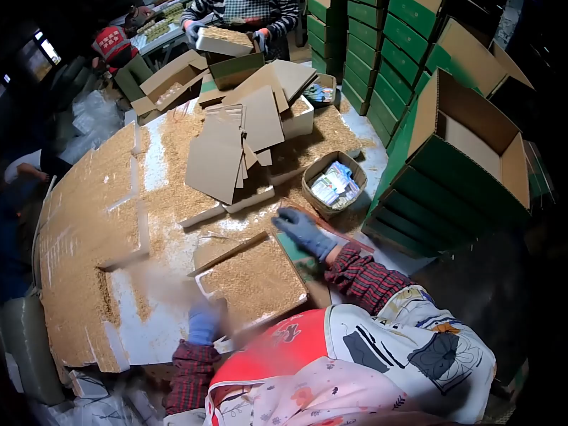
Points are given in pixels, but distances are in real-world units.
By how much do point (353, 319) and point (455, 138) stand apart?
37.8 centimetres

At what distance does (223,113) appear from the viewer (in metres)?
0.654

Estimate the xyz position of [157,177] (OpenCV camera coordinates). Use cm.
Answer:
(-57.4, -16.0, 85.9)

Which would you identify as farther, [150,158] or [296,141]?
[150,158]

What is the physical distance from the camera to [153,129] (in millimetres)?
971

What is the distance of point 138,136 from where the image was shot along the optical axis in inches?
35.74

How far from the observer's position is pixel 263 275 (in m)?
0.529

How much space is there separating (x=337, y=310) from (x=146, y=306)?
74.8cm

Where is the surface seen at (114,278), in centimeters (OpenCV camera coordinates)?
(-74.9, 29.2, 72.0)

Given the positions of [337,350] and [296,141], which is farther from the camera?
[296,141]

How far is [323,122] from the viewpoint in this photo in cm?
78.6

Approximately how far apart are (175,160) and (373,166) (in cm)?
84.4

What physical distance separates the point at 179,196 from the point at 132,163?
1.287 ft

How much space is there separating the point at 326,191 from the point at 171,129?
2.648 ft

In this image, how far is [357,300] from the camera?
1.355ft

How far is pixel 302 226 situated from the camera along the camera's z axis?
485mm

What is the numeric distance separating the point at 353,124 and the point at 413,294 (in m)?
0.763

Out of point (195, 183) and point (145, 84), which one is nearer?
point (195, 183)

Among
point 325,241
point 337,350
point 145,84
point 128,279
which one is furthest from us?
point 145,84

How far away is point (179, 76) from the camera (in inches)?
55.57

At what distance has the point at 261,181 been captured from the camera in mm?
729

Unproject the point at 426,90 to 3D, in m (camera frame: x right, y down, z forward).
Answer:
(0.256, -0.216, 0.279)

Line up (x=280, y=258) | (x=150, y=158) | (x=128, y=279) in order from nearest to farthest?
1. (x=280, y=258)
2. (x=128, y=279)
3. (x=150, y=158)
